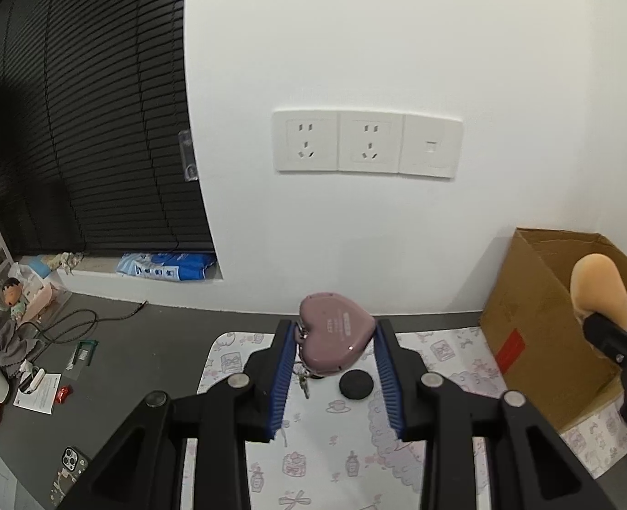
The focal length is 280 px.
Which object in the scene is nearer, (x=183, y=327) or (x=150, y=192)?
(x=150, y=192)

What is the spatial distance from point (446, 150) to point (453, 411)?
0.371 m

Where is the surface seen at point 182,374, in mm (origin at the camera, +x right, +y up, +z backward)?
(-240, -213, -435)

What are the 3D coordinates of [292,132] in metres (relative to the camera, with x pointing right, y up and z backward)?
(-0.031, 0.163, -0.348)

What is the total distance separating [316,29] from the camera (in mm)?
266

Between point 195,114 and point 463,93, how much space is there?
372 mm

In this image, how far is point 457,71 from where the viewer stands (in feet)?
0.905

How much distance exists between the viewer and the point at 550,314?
275 millimetres

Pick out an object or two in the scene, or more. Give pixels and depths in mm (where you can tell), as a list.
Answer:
- mauve heart-shaped case [333, 339]: 109 mm
- patterned mat [342, 464]: 307 mm
- black round lid [355, 383]: 408 mm
- phone [71, 462]

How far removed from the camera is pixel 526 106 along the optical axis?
0.926 feet

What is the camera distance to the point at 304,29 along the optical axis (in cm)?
26.7

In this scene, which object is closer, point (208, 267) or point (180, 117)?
point (180, 117)

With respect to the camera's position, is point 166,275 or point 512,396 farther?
point 166,275

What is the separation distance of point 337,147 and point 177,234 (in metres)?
0.357

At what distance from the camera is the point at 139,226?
0.511 metres

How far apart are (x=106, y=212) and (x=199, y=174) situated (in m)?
0.309

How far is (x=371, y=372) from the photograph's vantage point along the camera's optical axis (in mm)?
435

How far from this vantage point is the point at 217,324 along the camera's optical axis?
53.4 centimetres
